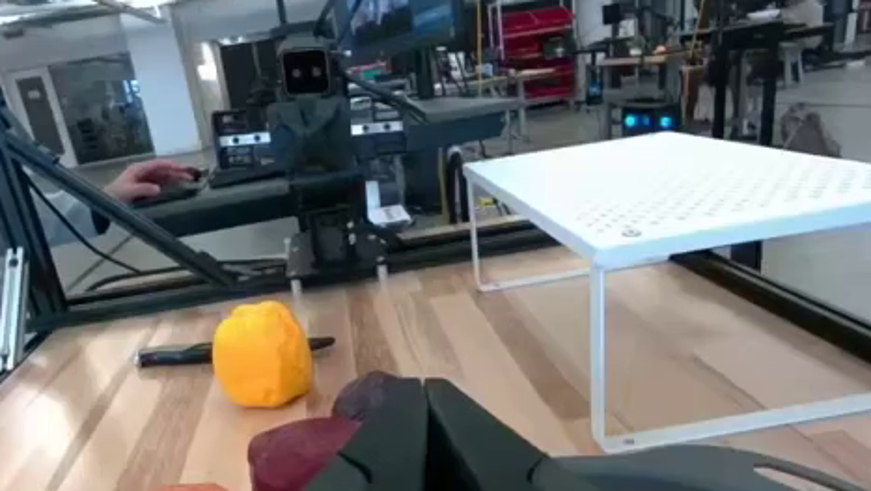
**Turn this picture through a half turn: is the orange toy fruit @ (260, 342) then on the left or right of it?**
right

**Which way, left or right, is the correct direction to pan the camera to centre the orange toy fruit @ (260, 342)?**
left

